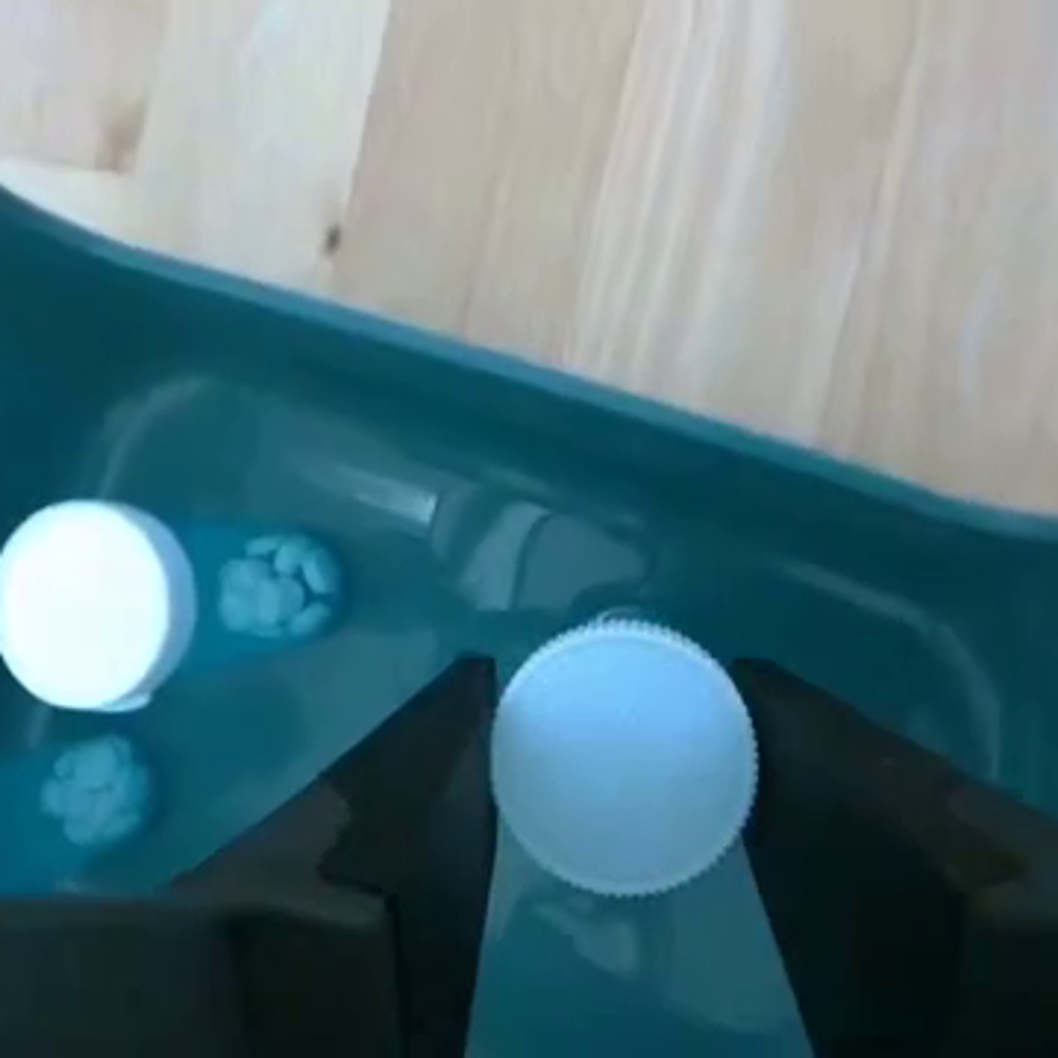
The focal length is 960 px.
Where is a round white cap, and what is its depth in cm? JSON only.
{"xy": [624, 747], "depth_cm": 9.0}
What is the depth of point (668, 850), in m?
0.089
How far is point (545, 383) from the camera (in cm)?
11.8
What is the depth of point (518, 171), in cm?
17.2
